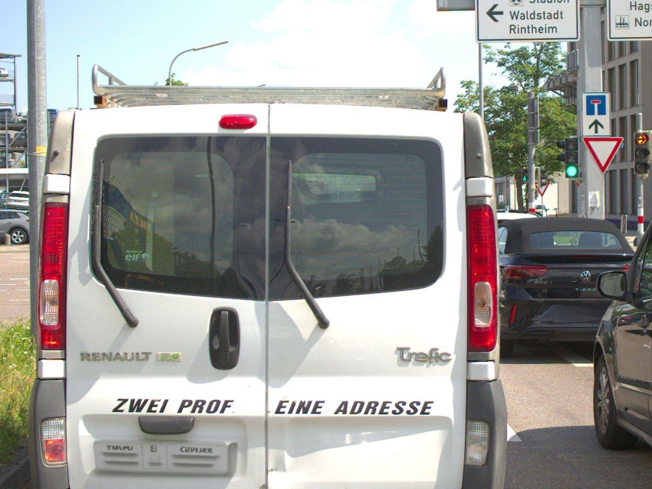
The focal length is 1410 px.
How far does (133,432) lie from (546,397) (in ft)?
24.6

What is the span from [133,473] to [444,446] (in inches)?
45.4

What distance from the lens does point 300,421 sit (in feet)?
17.1

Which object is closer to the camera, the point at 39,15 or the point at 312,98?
the point at 312,98

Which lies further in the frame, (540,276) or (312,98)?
(540,276)

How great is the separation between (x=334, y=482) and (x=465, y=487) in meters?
0.50

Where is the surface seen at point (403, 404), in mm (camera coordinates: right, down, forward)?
(287, 593, 5273)

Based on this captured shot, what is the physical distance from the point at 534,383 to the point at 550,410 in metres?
1.91

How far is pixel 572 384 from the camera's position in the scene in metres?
13.1

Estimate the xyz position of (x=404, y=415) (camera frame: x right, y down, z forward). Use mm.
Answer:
(291, 630, 5252)

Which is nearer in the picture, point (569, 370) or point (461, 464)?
point (461, 464)

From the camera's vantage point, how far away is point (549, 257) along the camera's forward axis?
14.8 metres

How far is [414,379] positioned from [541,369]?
9274mm

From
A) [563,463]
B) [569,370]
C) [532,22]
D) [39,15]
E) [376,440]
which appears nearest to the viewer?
[376,440]

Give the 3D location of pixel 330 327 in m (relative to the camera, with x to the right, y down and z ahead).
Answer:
(0.02, 0.30, 5.20)

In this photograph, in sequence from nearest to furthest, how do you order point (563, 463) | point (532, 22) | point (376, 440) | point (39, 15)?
point (376, 440)
point (563, 463)
point (39, 15)
point (532, 22)

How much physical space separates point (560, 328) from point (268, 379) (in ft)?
30.9

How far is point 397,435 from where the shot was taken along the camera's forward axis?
5223 mm

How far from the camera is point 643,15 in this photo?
28.4 m

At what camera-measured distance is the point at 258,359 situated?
524cm

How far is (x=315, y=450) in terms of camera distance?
5248mm

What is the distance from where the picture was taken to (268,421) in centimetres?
523

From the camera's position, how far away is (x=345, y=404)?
5.22 meters
